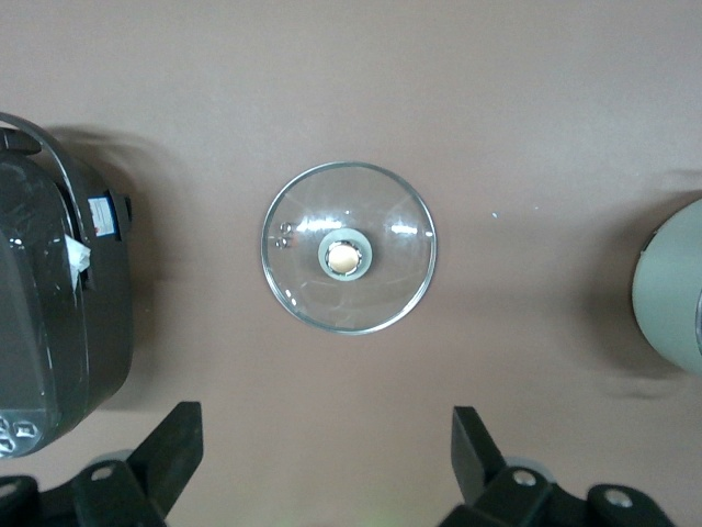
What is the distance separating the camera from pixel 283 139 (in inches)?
22.24

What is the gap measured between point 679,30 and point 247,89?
543 mm

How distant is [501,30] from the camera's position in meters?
0.527

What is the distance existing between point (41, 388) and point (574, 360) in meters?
0.666

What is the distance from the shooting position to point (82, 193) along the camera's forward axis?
1.501 feet

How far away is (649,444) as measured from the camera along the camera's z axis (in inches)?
24.64

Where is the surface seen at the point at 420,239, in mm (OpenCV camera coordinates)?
(90, -39, 582)

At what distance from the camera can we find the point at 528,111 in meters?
0.544

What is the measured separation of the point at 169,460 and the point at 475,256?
20.31 inches

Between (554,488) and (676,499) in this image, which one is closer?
(554,488)

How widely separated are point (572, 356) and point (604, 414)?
0.107 m

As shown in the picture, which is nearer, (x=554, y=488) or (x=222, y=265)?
(x=554, y=488)

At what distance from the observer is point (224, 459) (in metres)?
0.664

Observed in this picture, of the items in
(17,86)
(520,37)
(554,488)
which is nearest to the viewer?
(554,488)

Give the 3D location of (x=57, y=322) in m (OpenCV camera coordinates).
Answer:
(-0.312, 0.057, 0.442)

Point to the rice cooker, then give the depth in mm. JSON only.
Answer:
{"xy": [55, 318], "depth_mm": 441}

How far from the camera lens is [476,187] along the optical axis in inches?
22.28

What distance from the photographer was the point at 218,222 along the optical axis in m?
0.590
